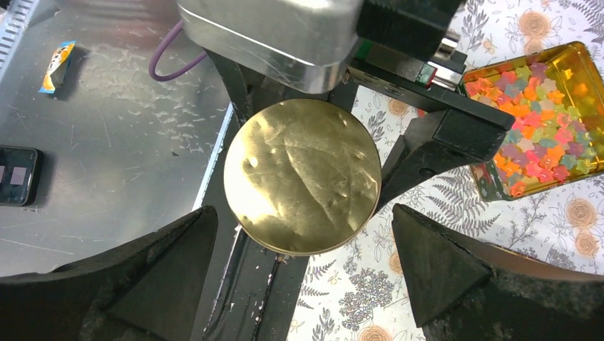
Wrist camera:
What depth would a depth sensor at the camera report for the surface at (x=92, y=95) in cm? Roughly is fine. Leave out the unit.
45
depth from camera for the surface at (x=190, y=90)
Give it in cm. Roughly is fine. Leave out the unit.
44
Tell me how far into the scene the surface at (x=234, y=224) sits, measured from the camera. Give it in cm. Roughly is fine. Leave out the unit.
41
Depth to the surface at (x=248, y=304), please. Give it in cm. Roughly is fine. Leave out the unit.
40
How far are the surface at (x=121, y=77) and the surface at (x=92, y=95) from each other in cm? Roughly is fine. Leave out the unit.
5
